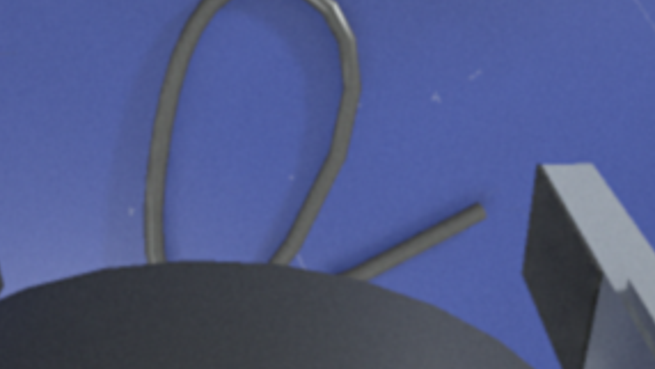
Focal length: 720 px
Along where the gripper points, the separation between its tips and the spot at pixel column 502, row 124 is 98 mm.
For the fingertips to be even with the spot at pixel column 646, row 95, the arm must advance 107 mm.
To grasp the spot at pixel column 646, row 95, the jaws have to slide right.
